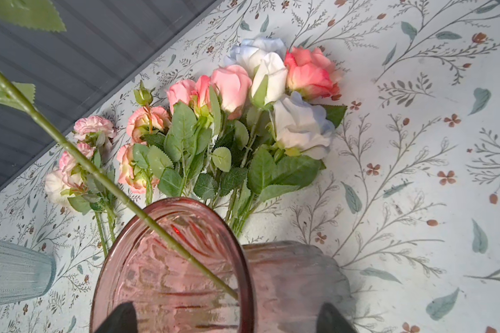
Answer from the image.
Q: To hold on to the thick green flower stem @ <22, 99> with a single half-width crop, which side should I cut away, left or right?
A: right
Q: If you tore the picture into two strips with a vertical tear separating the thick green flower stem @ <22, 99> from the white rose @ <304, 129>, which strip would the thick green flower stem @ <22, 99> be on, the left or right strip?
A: left
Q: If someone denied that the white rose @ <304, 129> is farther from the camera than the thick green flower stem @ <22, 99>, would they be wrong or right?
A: wrong
